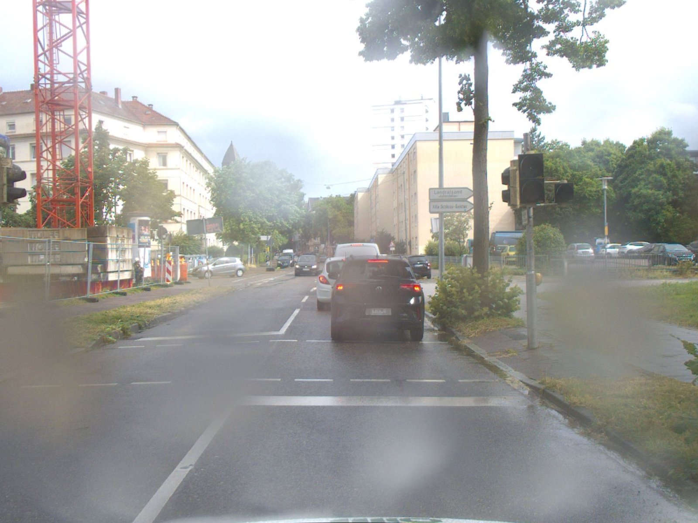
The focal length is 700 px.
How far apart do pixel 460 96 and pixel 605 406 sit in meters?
9.97

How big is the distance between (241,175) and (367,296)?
5797 cm

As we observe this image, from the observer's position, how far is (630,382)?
7622 mm

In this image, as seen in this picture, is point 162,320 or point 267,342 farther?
point 162,320

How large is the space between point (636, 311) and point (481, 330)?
4.13m

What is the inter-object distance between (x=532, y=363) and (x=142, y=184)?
4020cm

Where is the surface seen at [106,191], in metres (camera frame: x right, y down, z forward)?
(-15.08, -4.15, 43.74)

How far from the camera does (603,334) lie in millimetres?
12025

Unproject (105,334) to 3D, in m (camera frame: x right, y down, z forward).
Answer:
(-4.86, 1.38, 14.07)

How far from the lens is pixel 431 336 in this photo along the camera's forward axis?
44.3ft

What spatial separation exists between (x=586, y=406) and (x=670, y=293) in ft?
43.2

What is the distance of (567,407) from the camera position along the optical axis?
288 inches

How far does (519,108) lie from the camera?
1672cm

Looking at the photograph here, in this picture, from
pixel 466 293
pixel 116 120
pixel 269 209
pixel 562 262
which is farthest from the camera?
pixel 116 120

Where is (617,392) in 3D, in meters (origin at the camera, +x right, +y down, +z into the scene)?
(2.79, 1.29, 7.31)

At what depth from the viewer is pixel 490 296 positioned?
48.9 ft

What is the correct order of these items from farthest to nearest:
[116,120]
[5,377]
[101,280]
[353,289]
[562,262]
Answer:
1. [116,120]
2. [562,262]
3. [101,280]
4. [353,289]
5. [5,377]

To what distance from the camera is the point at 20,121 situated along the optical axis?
244 ft

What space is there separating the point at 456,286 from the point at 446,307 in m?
0.65

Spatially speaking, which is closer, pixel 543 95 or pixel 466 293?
pixel 466 293

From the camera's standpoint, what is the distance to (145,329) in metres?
16.9

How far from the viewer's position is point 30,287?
33.4 metres

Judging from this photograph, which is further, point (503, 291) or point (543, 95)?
point (543, 95)
